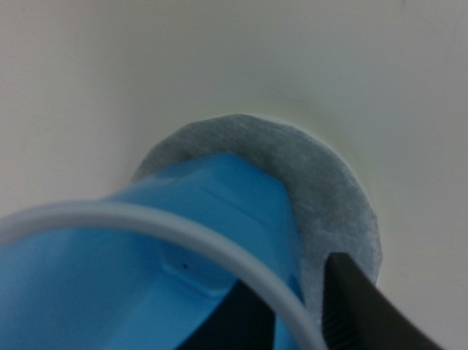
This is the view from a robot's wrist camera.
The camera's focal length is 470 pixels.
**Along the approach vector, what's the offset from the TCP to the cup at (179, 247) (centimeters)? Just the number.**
4.0

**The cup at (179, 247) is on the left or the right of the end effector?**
left

